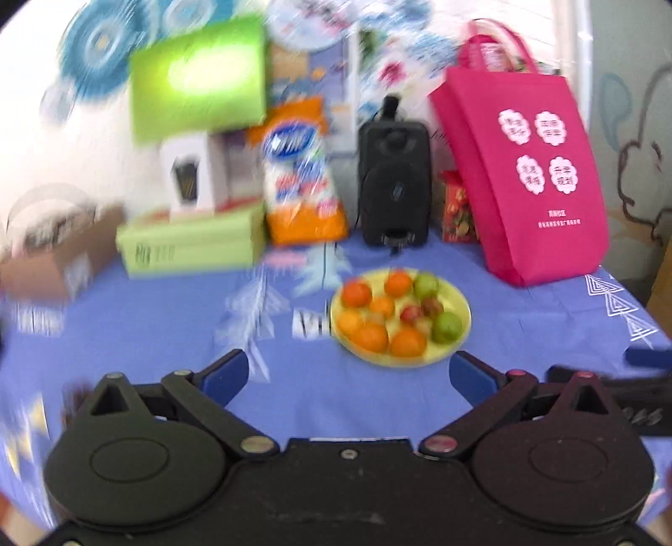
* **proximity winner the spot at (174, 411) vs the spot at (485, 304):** spot at (174, 411)
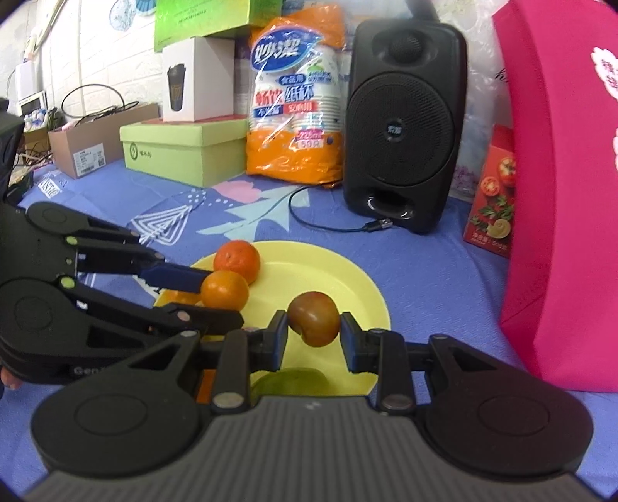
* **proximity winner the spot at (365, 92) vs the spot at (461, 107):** spot at (461, 107)
